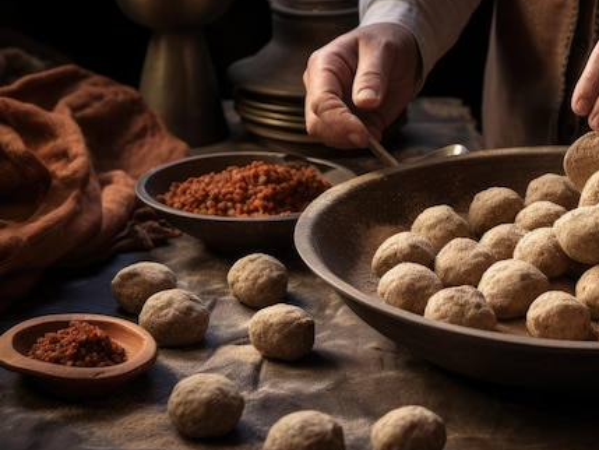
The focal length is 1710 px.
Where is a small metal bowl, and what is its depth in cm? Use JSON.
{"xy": [229, 227], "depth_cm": 119.9}
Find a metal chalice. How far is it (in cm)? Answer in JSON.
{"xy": [178, 14], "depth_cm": 148.4}
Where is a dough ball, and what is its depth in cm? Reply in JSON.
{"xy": [305, 445], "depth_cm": 95.7}
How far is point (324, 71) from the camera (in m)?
1.231
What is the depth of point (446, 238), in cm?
113.6
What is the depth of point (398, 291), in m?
1.055
